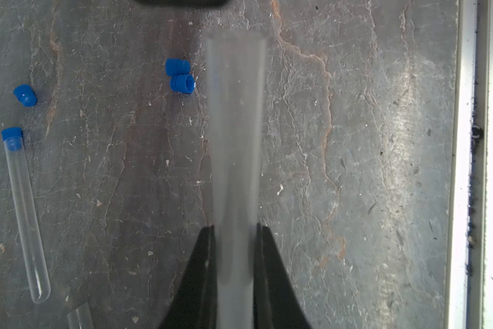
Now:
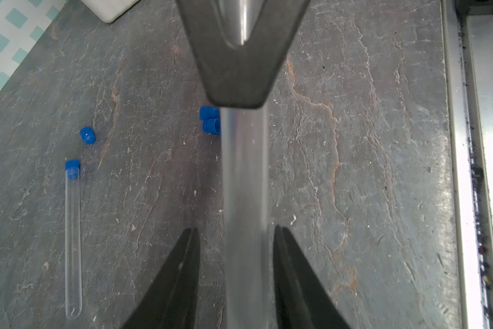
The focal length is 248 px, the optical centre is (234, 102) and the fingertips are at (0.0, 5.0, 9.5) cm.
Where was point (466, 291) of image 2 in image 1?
[452, 254]
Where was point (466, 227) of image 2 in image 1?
[460, 192]
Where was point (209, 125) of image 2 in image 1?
[179, 82]
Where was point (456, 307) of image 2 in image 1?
[441, 270]
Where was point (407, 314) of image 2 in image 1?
[394, 278]
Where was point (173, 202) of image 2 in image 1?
[143, 174]
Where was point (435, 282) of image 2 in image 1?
[424, 247]
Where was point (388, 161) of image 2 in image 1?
[385, 124]
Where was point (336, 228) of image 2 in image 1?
[326, 197]
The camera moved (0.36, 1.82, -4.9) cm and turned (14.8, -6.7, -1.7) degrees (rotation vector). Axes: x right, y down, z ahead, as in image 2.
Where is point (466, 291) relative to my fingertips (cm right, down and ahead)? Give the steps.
Same point in image 1: (452, 254)
Lens distortion: small
Without the rotation = (452, 254) rotated by (-14.8, 6.7, 1.7) degrees = (573, 407)
Parallax in y = 407 - 291 = 116 px
Pixels from centre = 407 - 102 = 305 px
Depth = (focal length * move down - pixels from centre * move ahead) / parallax = (248 * 1.82 - 305 * (-4.9)) / 116 = (451.36 - (-1494.5)) / 116 = 1945.86 / 116 = 16.8 cm
Right of the camera: about 15.7 cm
Down from the camera: about 12.0 cm
From the fingertips = (right, down, depth) - fingertips = (15.7, 12.0, 16.8) - (0.0, 5.0, 9.5) = (15.7, 7.0, 7.3) cm
Would closing now pinch that exact spot? no
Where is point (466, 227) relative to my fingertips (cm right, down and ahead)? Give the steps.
Same point in image 1: (460, 192)
Lens distortion: small
Without the rotation = (460, 192) rotated by (-14.8, 6.7, 1.7) degrees = (561, 305)
Parallax in x = 561 - 466 = 95 px
Pixels from centre = 561 - 234 = 327 px
Depth = (focal length * move right - pixels from centre * move ahead) / parallax = (248 * 0.36 - 327 * (-4.9)) / 95 = (89.28 - (-1602.3)) / 95 = 1691.58 / 95 = 17.8 cm
Right of the camera: about 16.7 cm
Down from the camera: about 8.4 cm
From the fingertips = (right, down, depth) - fingertips = (16.7, 8.4, 17.8) - (0.0, 5.0, 9.5) = (16.7, 3.4, 8.3) cm
Would closing now pinch that exact spot? no
